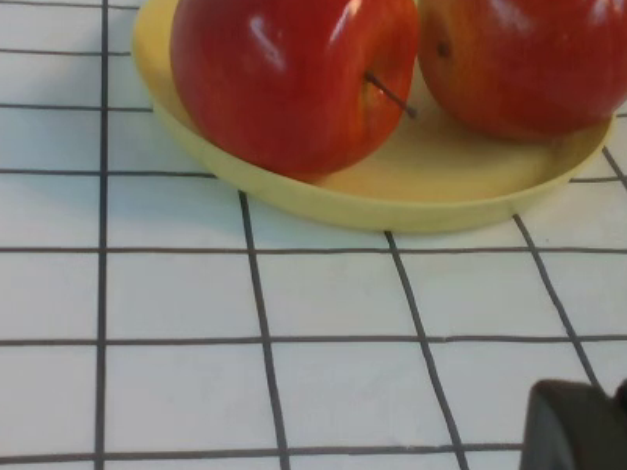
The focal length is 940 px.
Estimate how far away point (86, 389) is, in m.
0.262
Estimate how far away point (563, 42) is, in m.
0.311
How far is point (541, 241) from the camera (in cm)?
32.8
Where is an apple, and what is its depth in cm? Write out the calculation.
Location: (296, 11)
Edges: (178, 8), (410, 86)
Apparent size = √((410 − 178)² + (86 − 8)²) = 245 px
Physical size ≈ 8.1 cm
Distance = focal length × physical size / apparent size = 940 × 8.1 / 245 = 31.1 cm
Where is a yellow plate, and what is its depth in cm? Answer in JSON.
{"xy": [438, 177], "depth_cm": 34.6}
